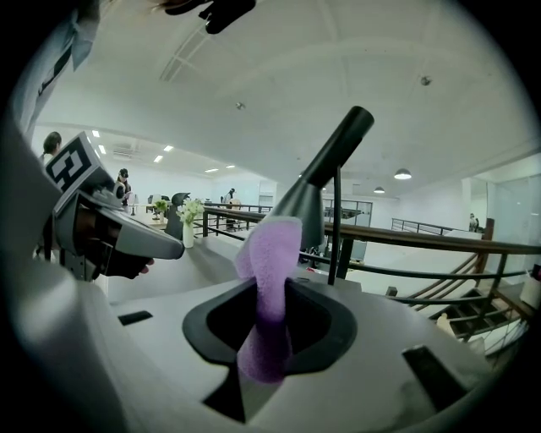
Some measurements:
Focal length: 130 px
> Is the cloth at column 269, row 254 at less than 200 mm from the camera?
yes
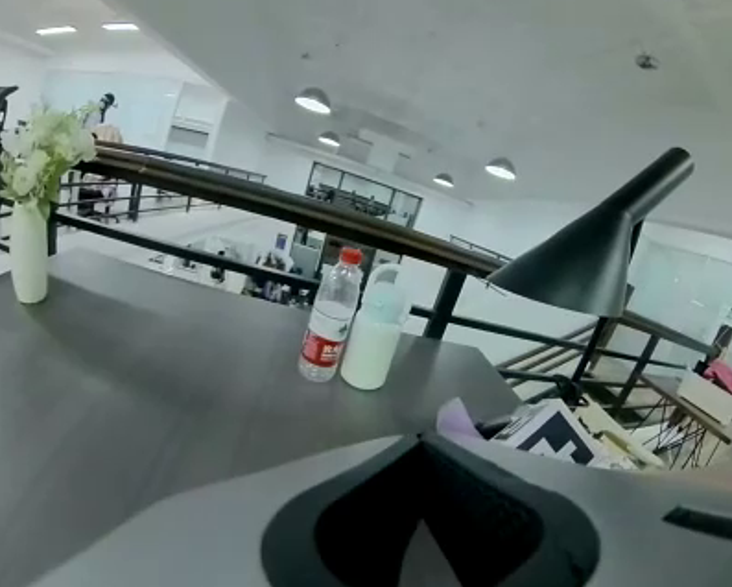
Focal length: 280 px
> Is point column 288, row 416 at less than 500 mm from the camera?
yes
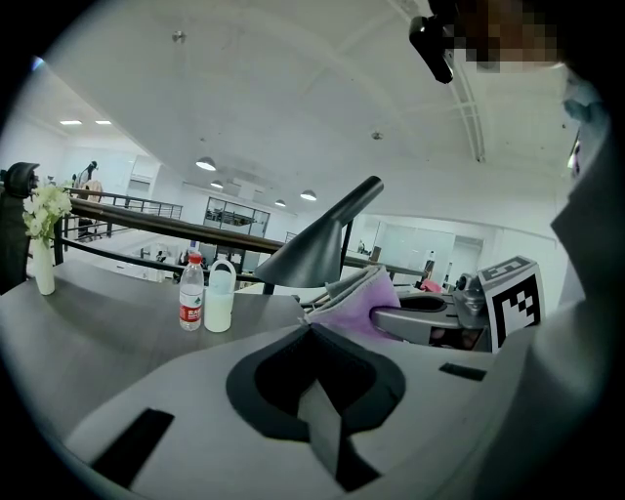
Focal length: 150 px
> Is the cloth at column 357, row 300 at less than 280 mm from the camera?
yes
